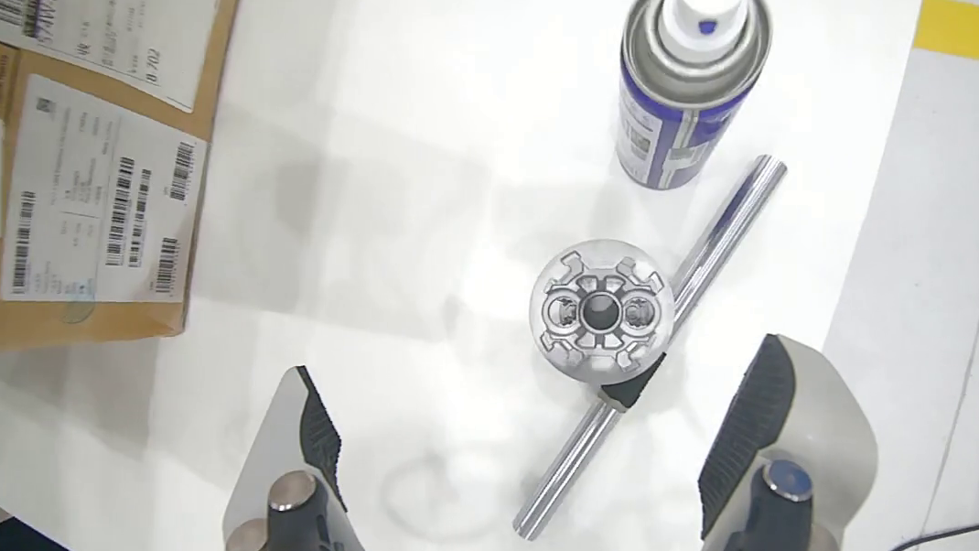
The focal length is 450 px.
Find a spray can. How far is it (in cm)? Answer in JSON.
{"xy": [694, 45], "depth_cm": 12.0}
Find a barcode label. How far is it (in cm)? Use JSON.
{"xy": [121, 202], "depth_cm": 22.3}
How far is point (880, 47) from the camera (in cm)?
20.7
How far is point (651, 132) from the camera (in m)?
0.157
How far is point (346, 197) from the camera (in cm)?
25.7
